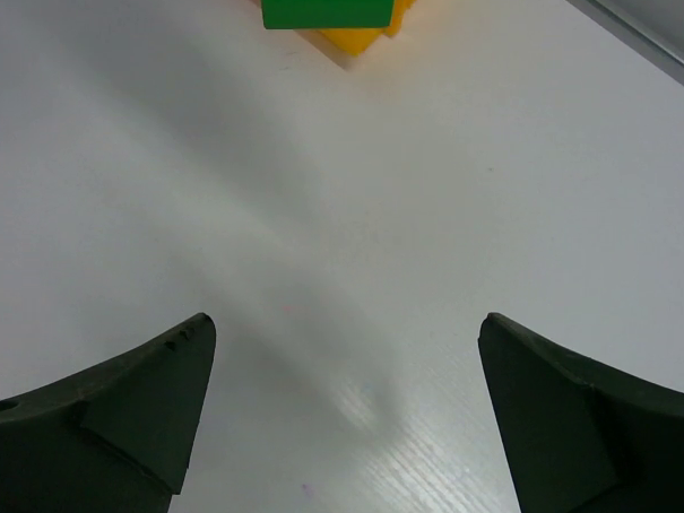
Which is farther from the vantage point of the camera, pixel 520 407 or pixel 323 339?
pixel 323 339

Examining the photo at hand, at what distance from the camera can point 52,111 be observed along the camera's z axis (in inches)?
12.89

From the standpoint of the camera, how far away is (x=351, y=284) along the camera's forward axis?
0.301 metres

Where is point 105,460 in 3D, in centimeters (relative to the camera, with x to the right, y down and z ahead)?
(-4.4, 3.8, 8.3)

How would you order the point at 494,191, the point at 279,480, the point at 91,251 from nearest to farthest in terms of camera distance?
the point at 279,480 < the point at 91,251 < the point at 494,191

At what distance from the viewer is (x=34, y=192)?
30.8 centimetres

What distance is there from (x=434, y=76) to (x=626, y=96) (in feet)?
0.530

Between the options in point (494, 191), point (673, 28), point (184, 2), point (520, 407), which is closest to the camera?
point (520, 407)

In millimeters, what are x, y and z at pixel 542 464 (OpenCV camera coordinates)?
(46, 48, 100)

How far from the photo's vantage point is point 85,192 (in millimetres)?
310

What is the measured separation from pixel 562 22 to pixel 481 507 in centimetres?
38.8

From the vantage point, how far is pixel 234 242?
12.02 inches

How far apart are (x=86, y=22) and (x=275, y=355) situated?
303 mm

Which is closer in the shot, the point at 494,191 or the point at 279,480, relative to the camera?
the point at 279,480

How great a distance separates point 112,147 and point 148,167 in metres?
0.032

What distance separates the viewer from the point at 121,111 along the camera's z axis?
1.084ft

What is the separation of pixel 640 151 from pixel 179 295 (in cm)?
36.3

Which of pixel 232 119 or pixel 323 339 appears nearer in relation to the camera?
pixel 323 339

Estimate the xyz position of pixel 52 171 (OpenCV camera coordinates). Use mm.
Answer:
(-203, -60, 314)

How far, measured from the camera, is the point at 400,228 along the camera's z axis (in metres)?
0.315

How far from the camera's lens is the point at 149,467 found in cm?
10.1

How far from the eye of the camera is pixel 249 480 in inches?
10.36

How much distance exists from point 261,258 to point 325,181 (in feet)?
0.237
